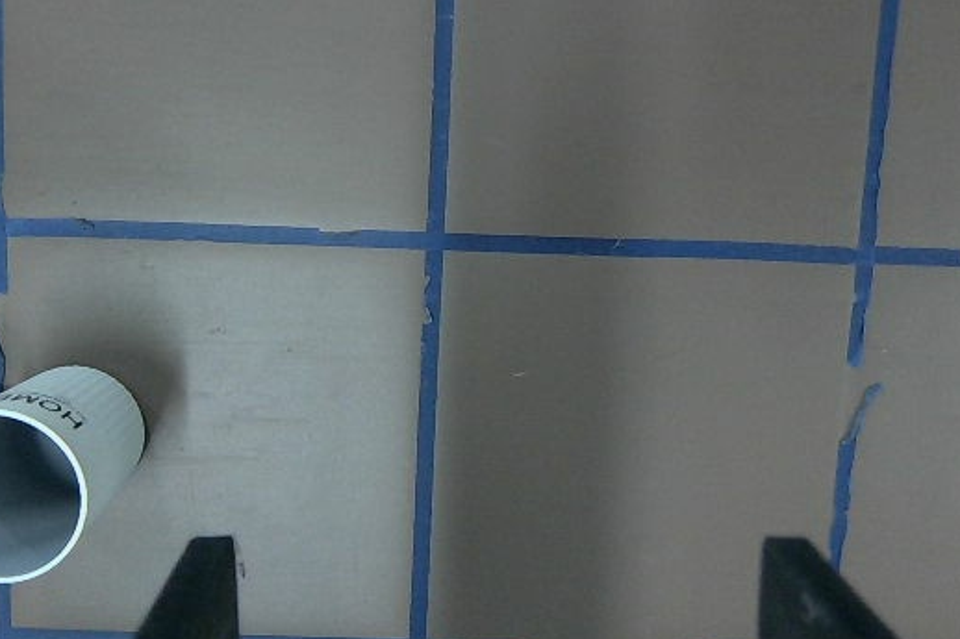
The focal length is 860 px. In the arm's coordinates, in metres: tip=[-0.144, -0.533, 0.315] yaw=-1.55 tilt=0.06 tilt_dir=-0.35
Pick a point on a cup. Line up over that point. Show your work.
Cup: pixel (6, 475)
Where the gripper would land: (441, 319)
Offset right in the picture: about -0.237 m
Offset up in the picture: about -0.075 m
Picture right, in the arm's axes = (cos(yaw), sin(yaw)) = (cos(-1.55), sin(-1.55)) = (0.021, -1.000)
Picture up, in the arm's axes = (-sin(yaw), cos(yaw)) = (1.000, 0.021)
Move = offset right * picture right + offset up * picture up = -0.237 * (0.021, -1.000) + (-0.075) * (1.000, 0.021) = (-0.080, 0.235) m
New position = tip + move = (-0.144, -0.533) + (-0.080, 0.235) = (-0.224, -0.298) m
Length of the move = sqrt((-0.080)^2 + 0.235^2) = 0.248 m
Lined up already (within 0.02 m)? 0.248 >= 0.02, so no
